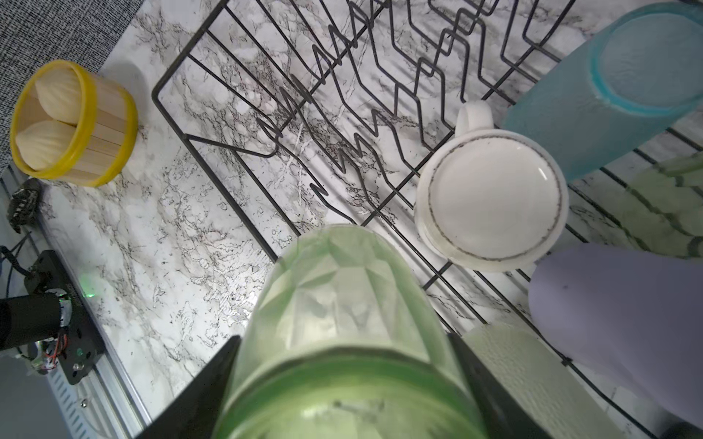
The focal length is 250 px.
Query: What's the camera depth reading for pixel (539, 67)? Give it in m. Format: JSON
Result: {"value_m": 0.243}
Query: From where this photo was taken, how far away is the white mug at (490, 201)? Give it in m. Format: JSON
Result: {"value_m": 0.145}
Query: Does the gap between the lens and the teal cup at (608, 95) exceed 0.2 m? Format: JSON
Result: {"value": false}
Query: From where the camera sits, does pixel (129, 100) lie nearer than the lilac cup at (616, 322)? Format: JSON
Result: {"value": false}
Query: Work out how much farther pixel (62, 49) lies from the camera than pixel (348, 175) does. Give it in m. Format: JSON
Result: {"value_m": 0.144}
